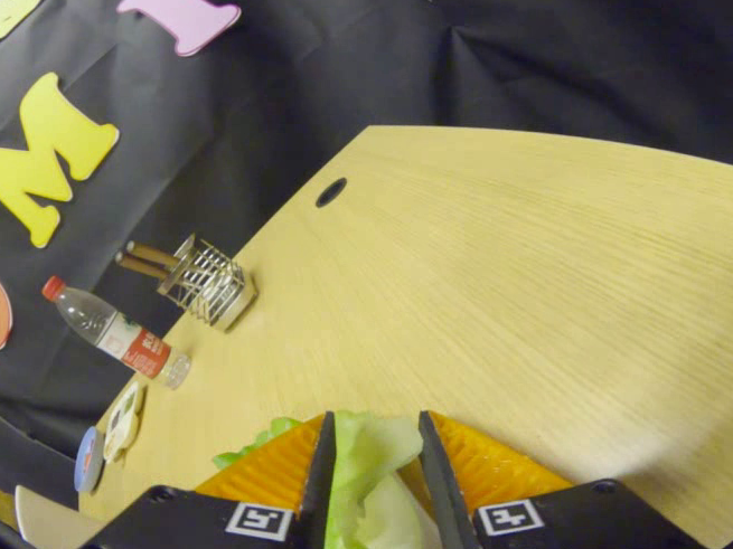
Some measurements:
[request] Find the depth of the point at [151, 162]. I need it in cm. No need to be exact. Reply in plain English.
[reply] The camera is separated from the point at [151, 162] by 61 cm.
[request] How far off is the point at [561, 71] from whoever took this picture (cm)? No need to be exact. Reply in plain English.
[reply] Seen from the camera, the point at [561, 71] lies at a depth of 48 cm.
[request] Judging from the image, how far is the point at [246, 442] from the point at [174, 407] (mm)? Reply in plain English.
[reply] The distance of the point at [246, 442] from the point at [174, 407] is about 213 mm.
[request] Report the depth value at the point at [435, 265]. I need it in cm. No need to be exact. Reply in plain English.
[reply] Along the camera's viewing axis, the point at [435, 265] is 23 cm out.
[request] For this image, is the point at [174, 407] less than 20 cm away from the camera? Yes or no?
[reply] no
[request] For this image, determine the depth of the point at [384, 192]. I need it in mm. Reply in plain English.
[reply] From where the picture was taken, the point at [384, 192] is about 355 mm away.
